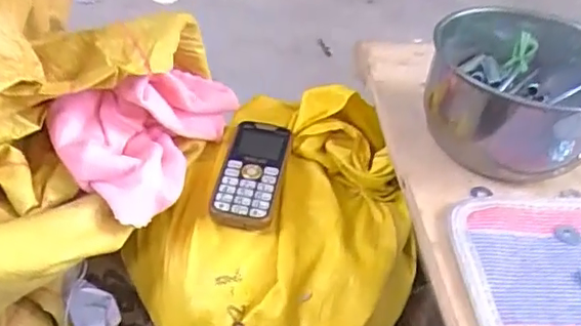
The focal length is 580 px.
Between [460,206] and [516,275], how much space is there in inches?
2.98

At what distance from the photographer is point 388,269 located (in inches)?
20.36

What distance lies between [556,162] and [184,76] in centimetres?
35.1

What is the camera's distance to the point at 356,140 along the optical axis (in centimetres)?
61.2

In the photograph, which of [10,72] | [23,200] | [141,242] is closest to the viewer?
[10,72]

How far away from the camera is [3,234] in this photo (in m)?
0.456

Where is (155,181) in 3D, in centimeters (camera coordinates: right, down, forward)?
(-11.4, 1.7, 48.7)

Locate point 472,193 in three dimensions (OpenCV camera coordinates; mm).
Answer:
(153, 27, 492)

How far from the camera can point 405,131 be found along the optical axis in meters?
0.591

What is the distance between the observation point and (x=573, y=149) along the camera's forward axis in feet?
1.621

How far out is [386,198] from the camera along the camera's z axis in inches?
23.65

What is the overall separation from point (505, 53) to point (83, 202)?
0.424m

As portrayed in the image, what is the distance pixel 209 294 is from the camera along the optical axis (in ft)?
1.607

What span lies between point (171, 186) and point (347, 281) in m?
0.176

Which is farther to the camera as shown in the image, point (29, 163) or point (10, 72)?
point (29, 163)

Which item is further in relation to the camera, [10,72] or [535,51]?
[535,51]

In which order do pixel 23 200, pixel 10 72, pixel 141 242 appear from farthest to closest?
pixel 141 242 > pixel 23 200 > pixel 10 72

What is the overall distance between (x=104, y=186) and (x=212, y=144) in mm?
136

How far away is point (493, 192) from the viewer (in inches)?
19.41

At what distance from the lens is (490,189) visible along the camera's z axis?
0.495 meters

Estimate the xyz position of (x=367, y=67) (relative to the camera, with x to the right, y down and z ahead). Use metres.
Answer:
(0.086, -0.106, 0.675)

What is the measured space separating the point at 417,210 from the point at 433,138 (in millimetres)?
117

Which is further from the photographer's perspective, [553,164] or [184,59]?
[184,59]
